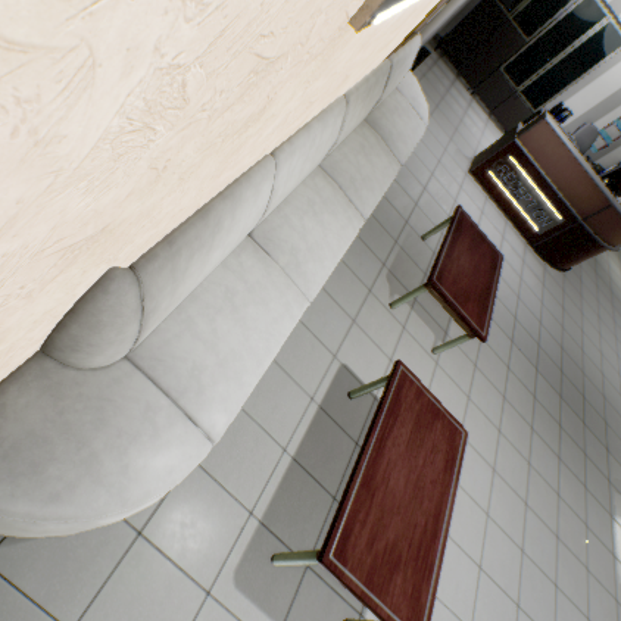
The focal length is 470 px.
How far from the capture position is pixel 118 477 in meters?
1.75

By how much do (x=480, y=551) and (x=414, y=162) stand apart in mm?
4751

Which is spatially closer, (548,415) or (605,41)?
(548,415)

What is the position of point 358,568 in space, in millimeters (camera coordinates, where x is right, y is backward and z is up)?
(238, -2458, -1352)

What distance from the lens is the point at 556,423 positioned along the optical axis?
19.6 feet

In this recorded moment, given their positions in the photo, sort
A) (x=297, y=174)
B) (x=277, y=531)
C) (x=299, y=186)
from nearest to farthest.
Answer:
(x=277, y=531) < (x=297, y=174) < (x=299, y=186)

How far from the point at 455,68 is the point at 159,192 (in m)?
9.63

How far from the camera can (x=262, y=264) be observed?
112 inches

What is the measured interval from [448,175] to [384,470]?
541 cm

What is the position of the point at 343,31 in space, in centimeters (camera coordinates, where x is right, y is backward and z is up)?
(12, -198, 112)

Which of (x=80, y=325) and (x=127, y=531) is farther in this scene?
(x=127, y=531)

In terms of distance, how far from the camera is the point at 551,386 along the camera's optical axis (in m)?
6.34

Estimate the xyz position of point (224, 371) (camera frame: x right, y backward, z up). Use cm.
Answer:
(-44, -231, -31)

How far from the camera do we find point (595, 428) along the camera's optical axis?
21.8 ft

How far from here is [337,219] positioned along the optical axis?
3600mm

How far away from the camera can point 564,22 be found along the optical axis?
8.73 meters

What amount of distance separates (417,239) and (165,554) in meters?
4.45

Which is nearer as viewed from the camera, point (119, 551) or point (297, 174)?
point (119, 551)

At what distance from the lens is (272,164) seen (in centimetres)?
254

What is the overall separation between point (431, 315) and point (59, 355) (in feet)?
13.5

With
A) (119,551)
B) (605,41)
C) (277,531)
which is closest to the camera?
(119,551)

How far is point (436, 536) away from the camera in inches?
116

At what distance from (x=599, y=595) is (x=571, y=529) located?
0.62m
